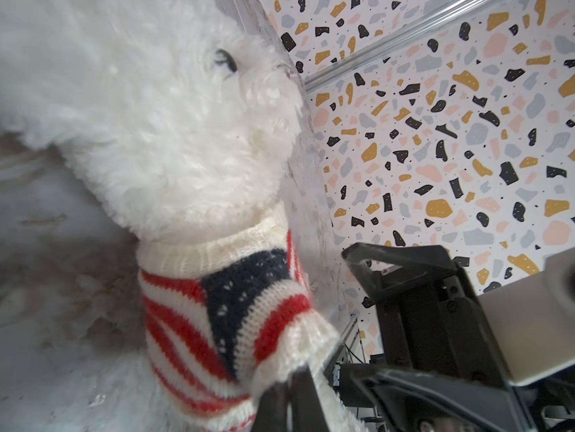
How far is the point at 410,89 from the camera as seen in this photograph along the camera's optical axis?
0.756 m

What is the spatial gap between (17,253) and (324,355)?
0.463 ft

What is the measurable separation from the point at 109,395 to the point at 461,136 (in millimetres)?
881

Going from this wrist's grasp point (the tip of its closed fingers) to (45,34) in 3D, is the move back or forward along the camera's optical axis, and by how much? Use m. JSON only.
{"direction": "back", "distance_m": 0.022}

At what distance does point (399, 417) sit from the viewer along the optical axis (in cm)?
13.5

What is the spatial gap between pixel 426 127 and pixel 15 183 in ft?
2.807

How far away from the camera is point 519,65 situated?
2.203 ft

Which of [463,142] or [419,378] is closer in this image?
[419,378]

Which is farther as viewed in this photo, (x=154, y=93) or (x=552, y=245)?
(x=552, y=245)

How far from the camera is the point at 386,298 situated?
0.195 meters

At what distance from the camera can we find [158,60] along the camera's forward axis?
8.8cm

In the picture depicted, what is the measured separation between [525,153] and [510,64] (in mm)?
232

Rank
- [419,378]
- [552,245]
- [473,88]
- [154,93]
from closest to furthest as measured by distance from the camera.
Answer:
[154,93] → [419,378] → [552,245] → [473,88]

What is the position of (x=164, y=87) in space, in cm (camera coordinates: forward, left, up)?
(9.0, 4.5, 4.4)

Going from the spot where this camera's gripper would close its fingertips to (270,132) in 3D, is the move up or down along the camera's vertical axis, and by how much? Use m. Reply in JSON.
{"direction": "up", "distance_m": 0.094}

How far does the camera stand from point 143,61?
84 mm

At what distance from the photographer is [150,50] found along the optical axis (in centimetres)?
8.6

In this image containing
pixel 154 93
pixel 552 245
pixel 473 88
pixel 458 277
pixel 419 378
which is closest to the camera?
pixel 154 93

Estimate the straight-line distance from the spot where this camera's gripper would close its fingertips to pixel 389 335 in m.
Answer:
0.124

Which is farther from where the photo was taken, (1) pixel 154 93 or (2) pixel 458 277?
(2) pixel 458 277

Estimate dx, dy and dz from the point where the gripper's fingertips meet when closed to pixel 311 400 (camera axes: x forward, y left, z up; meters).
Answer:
(-0.026, -0.007, 0.007)

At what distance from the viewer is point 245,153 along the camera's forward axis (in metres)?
0.118

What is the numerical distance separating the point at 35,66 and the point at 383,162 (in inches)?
31.33

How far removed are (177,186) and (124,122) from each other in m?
0.026

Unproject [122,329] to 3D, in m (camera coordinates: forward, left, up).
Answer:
(0.140, 0.097, -0.062)

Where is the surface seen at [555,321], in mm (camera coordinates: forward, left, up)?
(130, -147, -54)

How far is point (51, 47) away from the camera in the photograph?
0.231 feet
